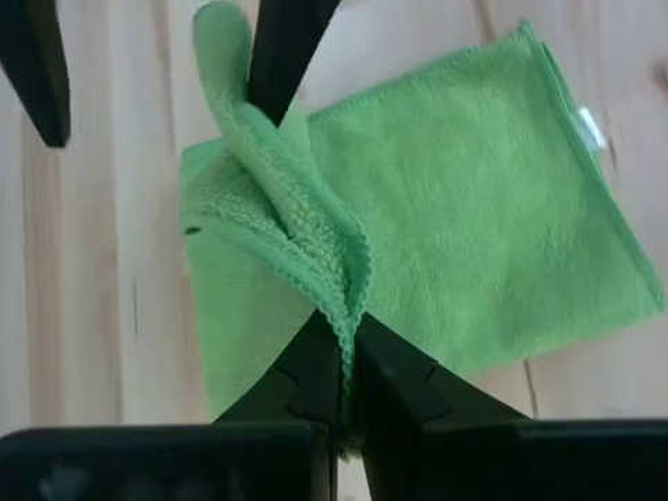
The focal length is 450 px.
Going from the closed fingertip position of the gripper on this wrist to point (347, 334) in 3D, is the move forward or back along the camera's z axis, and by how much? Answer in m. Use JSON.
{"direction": "back", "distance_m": 0.021}

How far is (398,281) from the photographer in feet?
0.76

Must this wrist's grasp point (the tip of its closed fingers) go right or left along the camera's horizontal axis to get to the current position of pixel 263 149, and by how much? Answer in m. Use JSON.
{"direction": "left", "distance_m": 0.021}

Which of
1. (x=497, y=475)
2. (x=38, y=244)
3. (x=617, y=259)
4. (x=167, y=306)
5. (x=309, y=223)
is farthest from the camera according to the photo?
(x=38, y=244)

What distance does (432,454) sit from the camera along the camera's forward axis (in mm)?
57

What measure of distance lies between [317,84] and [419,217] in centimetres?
9.8

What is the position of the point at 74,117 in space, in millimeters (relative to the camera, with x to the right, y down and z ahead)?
(-178, -91, 299)

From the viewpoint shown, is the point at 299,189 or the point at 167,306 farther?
the point at 167,306

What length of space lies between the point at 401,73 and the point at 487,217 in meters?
0.09

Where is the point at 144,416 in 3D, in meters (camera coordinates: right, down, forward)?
(-0.110, 0.097, 0.256)

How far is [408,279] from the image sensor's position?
0.759 ft

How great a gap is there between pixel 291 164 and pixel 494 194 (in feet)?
0.49

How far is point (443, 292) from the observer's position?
0.23 m

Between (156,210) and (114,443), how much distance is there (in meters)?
0.26

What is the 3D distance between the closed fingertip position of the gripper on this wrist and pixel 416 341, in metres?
0.12

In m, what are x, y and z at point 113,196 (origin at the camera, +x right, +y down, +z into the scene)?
(-0.142, -0.035, 0.282)

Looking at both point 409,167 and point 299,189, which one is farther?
point 409,167

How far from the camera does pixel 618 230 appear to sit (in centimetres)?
20.8

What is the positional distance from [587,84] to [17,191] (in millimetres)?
355

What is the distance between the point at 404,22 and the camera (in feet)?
0.82

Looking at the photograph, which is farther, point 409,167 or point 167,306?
point 167,306

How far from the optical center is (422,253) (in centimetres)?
23.1

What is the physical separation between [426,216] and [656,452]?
201 mm

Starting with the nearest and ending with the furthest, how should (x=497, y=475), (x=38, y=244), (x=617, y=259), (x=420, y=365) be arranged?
(x=497, y=475), (x=420, y=365), (x=617, y=259), (x=38, y=244)

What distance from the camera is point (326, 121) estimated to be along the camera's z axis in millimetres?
253

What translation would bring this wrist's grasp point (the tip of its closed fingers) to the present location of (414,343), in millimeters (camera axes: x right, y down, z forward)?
(35, 28, 117)

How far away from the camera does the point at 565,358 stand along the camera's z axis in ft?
0.69
